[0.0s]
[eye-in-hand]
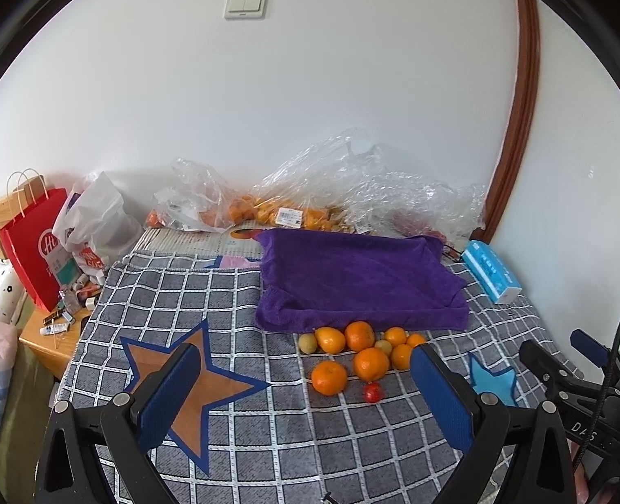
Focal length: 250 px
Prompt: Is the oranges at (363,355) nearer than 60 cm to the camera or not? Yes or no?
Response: Yes.

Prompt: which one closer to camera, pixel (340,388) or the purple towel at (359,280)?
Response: Pixel (340,388).

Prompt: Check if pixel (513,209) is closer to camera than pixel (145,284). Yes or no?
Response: No.

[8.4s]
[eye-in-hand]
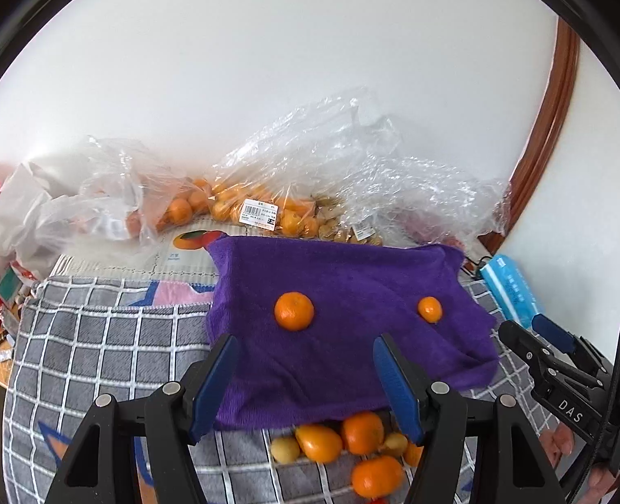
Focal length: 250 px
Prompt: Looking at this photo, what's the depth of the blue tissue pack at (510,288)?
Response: 34.1 cm.

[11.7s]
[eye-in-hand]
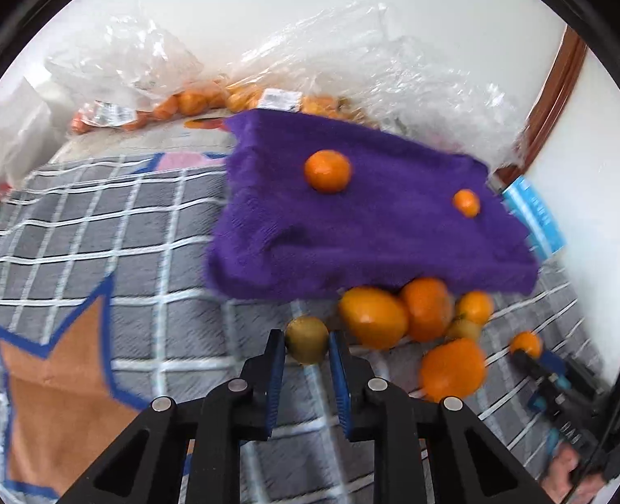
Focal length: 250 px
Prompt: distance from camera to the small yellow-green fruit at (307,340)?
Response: 11.4 cm.

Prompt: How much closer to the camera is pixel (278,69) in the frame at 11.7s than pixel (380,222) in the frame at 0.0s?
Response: 24.8 cm.

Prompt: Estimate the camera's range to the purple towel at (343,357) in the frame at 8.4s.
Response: 24.0 cm.

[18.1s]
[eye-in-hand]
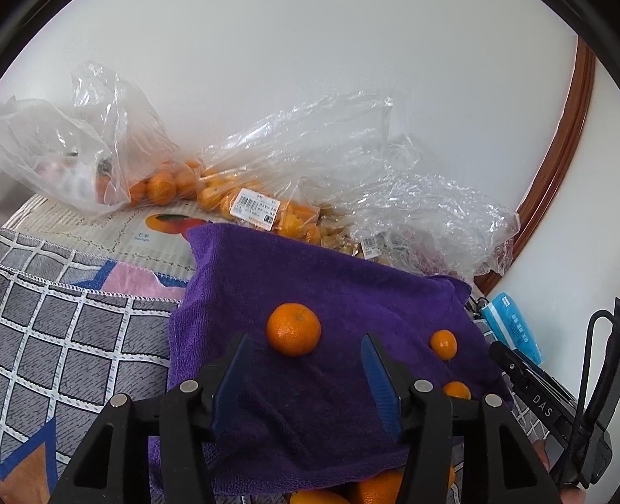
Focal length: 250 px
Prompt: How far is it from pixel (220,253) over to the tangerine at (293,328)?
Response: 8.1 cm.

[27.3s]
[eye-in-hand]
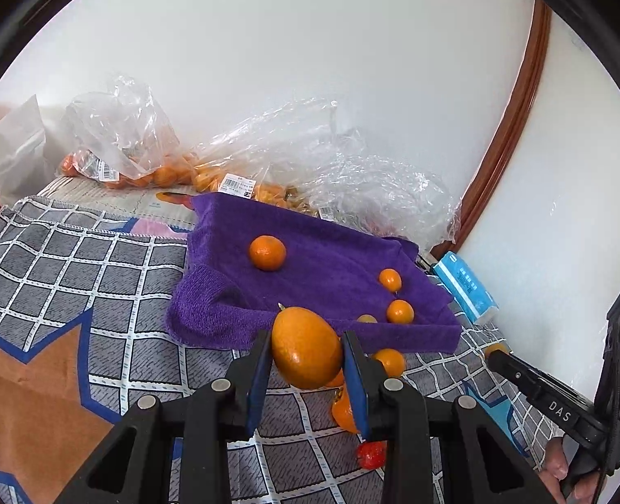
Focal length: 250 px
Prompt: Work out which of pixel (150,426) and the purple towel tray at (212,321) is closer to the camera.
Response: Pixel (150,426).

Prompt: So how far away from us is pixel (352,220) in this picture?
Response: 43.0 cm.

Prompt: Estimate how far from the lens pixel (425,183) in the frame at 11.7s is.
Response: 27.9 cm.

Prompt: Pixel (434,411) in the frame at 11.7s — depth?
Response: 6.2 cm.

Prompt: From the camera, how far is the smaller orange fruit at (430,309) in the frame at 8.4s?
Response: 29.3 cm.

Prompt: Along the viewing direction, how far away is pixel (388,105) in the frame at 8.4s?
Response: 37.4 cm.

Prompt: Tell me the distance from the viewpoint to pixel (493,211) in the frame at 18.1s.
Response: 23.7 cm.

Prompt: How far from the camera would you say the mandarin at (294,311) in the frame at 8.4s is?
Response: 24.0 cm.

